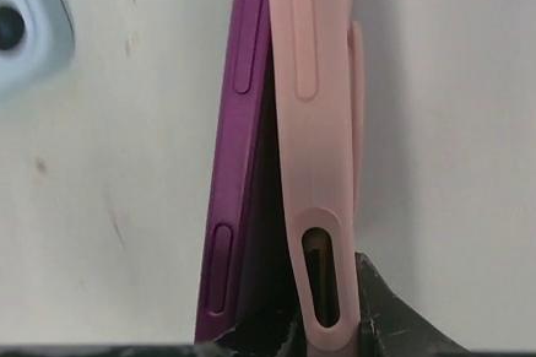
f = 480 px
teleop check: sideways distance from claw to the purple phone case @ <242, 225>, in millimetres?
left 17
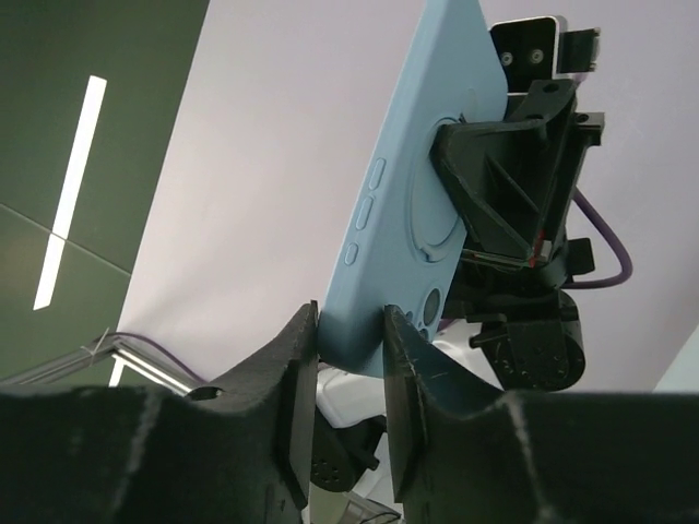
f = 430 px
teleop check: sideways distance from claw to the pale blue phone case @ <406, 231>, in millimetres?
right 20
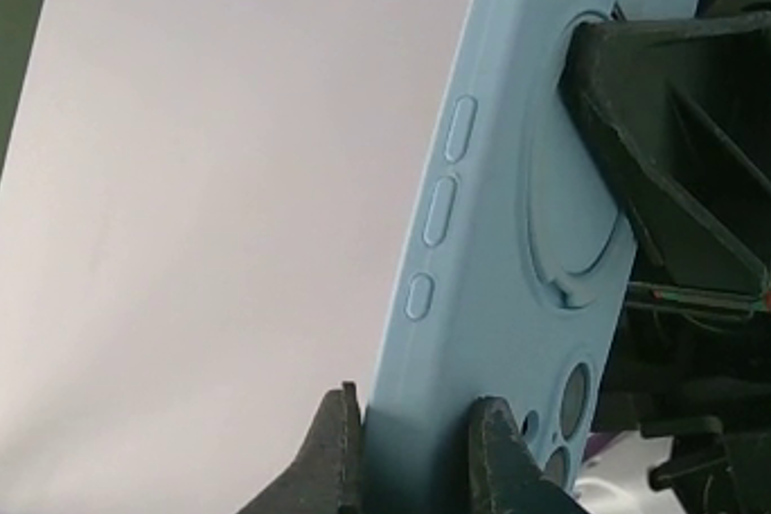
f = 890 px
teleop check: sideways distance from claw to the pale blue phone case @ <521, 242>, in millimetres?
right 18
